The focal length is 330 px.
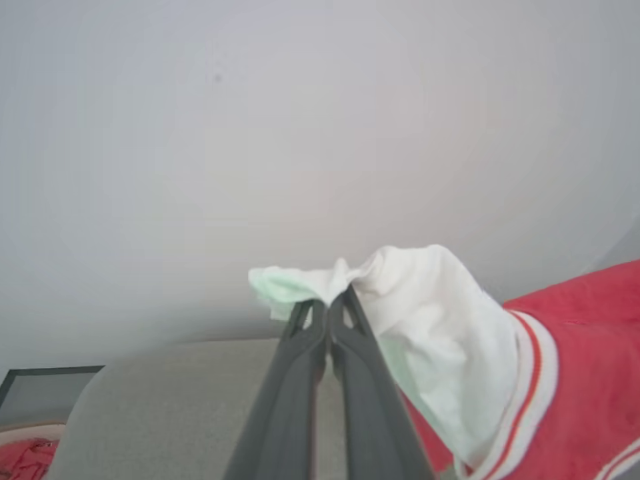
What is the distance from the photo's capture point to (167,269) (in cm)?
54.2

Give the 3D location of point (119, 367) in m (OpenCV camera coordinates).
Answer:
(-0.276, 0.176, 0.454)

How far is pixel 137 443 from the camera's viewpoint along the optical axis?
1.272 feet

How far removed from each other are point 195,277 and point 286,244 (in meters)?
0.17

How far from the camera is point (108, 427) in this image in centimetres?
39.9

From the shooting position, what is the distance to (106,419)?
0.41m

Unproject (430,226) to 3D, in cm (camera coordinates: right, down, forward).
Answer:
(18.4, -2.3, 53.4)

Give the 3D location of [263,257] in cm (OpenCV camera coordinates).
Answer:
(-9.3, 2.9, 54.5)

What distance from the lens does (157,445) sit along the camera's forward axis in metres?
0.39

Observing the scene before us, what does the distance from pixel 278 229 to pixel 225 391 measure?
0.24 meters

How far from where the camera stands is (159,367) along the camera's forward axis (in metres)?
0.46

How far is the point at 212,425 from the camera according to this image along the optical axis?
408 mm

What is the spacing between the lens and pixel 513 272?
26.06 inches

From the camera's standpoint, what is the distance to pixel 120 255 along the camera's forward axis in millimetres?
505
